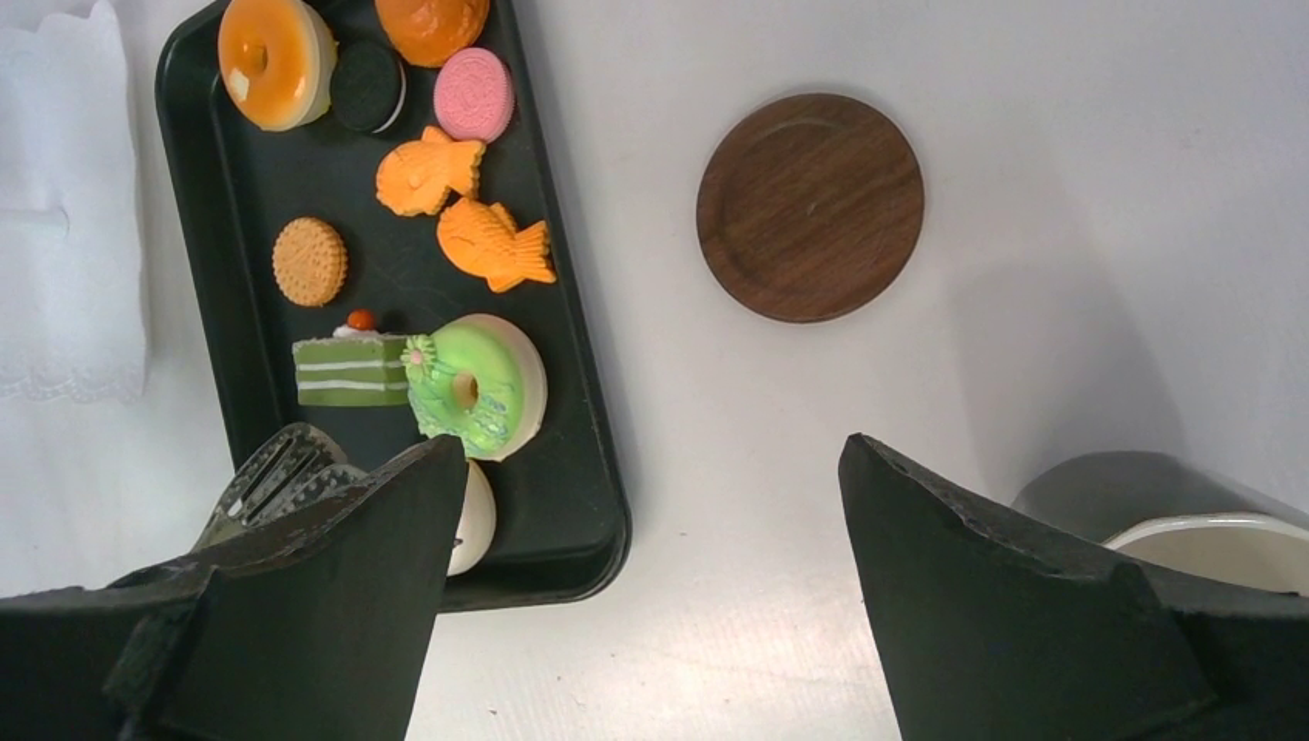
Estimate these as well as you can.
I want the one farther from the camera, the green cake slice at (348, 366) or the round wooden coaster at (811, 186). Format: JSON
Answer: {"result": "green cake slice"}
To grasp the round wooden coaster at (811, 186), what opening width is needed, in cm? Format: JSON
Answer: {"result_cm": 8.8}
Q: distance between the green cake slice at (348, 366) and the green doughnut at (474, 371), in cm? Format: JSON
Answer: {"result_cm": 7.6}
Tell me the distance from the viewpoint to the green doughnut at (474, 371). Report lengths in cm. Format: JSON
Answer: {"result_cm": 29.8}
